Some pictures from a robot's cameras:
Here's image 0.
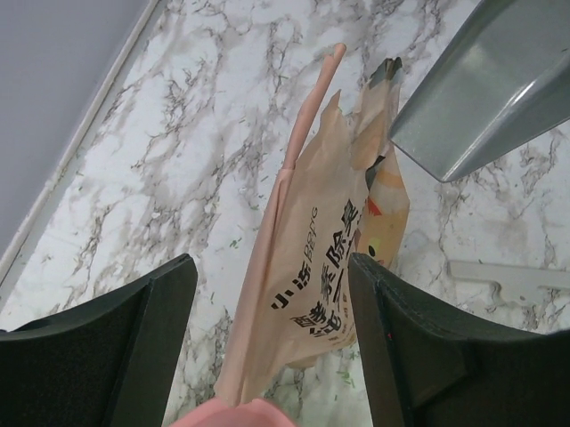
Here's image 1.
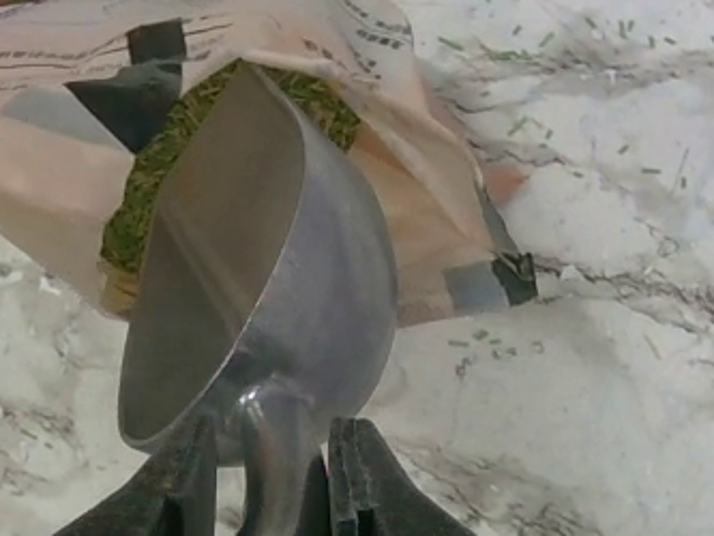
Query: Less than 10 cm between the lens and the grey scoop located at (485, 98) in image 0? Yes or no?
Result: No
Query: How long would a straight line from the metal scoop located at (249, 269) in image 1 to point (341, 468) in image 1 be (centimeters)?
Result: 5.9 cm
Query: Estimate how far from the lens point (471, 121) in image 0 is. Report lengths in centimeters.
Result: 20.8 cm
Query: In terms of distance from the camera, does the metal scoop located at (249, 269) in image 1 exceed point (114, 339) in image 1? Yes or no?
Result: No
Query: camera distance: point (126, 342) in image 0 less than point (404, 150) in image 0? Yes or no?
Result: Yes
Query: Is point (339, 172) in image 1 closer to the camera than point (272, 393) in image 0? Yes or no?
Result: Yes
